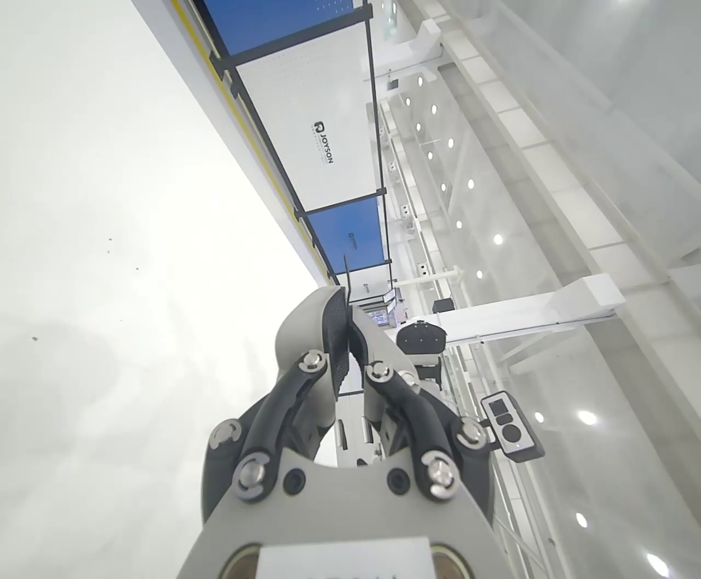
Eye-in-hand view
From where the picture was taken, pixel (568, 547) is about eleven feet away.
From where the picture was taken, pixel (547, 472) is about twelve feet away.
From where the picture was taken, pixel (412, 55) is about fourteen feet away.
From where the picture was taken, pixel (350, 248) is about eight feet away.
